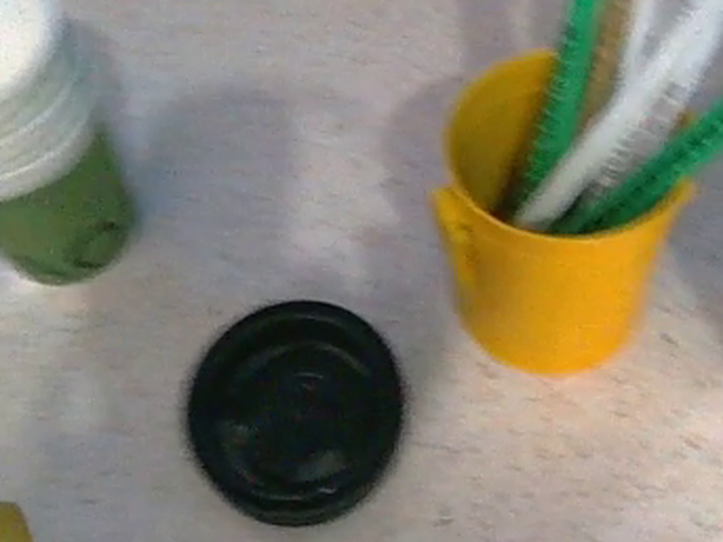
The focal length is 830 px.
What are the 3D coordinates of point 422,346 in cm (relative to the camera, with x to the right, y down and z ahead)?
(2.9, 3.5, 39.0)

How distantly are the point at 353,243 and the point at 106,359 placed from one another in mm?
131

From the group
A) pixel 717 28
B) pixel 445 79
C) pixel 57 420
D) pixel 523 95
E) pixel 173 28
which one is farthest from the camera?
pixel 173 28

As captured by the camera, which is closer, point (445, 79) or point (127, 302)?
point (127, 302)

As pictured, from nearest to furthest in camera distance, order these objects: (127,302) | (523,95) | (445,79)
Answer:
(523,95) → (127,302) → (445,79)

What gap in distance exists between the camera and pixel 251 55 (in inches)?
19.74

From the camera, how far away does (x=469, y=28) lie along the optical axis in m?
0.495

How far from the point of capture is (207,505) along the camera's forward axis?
36.4 cm

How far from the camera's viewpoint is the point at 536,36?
1.596 ft

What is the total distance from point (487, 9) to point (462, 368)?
241 millimetres

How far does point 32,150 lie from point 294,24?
0.229m

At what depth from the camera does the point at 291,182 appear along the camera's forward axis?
0.448 meters

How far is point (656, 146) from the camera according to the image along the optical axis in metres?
0.307

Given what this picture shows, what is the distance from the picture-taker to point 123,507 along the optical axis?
1.207 ft

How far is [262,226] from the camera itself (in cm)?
43.6

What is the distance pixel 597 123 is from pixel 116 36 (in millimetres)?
332

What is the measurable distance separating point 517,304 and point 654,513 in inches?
4.22

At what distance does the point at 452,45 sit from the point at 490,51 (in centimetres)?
2.3

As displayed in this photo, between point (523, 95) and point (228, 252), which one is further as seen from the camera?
point (228, 252)

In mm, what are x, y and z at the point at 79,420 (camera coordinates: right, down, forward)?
(-129, 68, 391)

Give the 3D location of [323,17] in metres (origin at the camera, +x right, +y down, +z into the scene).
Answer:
(-0.023, -0.158, 0.513)

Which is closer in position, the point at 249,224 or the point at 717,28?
the point at 717,28

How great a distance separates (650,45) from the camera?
298 mm
